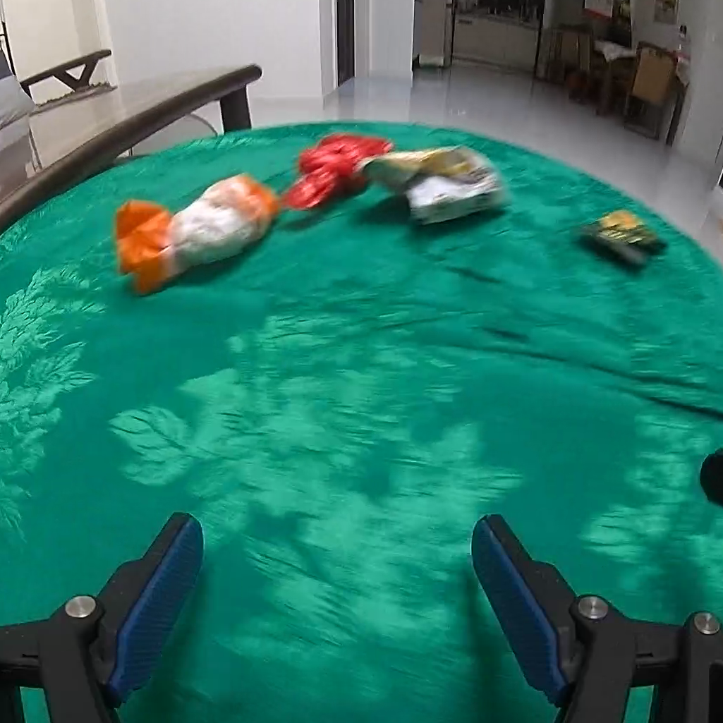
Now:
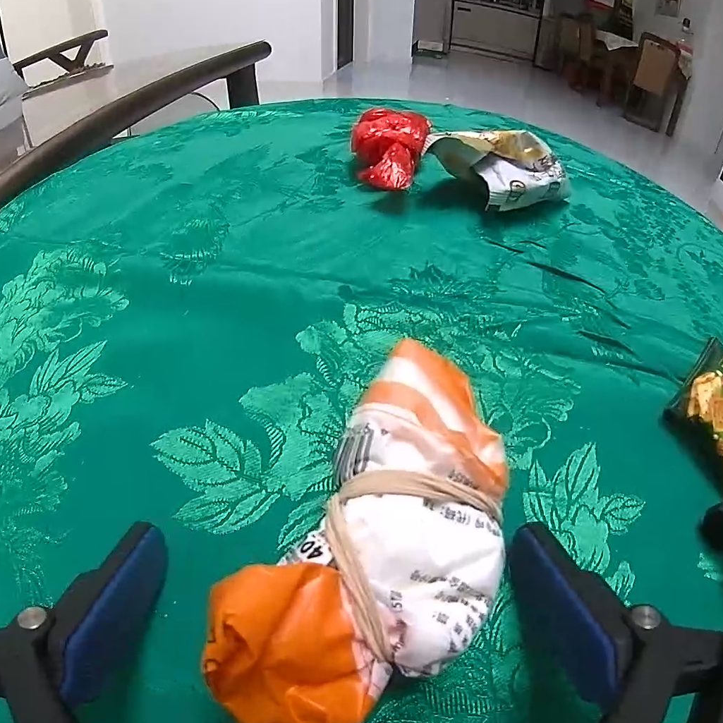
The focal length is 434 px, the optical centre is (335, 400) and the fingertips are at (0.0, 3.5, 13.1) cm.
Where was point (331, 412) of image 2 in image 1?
[245, 398]
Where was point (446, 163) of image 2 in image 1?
[386, 181]
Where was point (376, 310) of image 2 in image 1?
[292, 318]
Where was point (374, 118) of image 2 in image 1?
[325, 144]
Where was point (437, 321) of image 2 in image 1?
[343, 323]
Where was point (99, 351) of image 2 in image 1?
[79, 351]
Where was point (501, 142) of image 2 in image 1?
[430, 160]
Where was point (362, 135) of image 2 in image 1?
[303, 161]
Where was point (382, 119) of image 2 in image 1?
[330, 144]
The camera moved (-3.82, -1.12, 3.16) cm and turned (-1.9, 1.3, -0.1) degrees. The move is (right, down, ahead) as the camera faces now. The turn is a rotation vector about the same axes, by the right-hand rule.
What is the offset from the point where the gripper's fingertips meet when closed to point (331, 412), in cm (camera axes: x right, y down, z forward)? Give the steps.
Match in image 1: (245, 398)
Lens distortion: small
With the camera's turn undone = (245, 398) rotated by (1.9, -1.3, 0.1) degrees = (235, 383)
Disparity in x = 235 - 331 = -96 px
Pixels from centre = 235 - 335 = -100 px
Depth = (focal length * move right - pixels from centre * move ahead) / disparity = (434 * (-3.82) - (-100) * 3.16) / (-96) = (-1657.88 - (-316)) / (-96) = -1341.88 / (-96) = 14.0 cm
Right of the camera = (x - centre x) * depth / focal length = (331 - 335) * 14.0 / 434 = -0.1 cm
Down from the camera = (y - centre y) * depth / focal length = (412 - 400) * 14.0 / 434 = 0.4 cm
Offset = (right, down, depth) - fingertips = (-0.1, 0.4, 14.0) - (0.0, 3.5, 13.1) = (-0.1, -3.1, 0.9) cm
Between the fingers? no
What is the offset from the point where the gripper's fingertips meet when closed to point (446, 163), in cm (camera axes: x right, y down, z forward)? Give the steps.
Match in image 1: (386, 181)
Lens distortion: too large to triangulate
Depth: about 20.9 cm
Right of the camera: about 6.2 cm
Down from the camera: about -13.1 cm
Offset = (right, down, depth) - fingertips = (6.2, -13.1, 20.9) - (0.0, 3.5, 13.1) = (6.2, -16.6, 7.8) cm
Between the fingers? no
